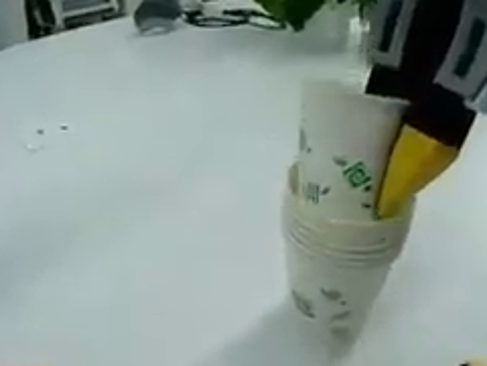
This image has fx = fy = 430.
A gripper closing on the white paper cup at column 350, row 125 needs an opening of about four centimetres.
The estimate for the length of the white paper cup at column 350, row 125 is seven centimetres.
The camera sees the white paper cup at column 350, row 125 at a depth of twenty centimetres.
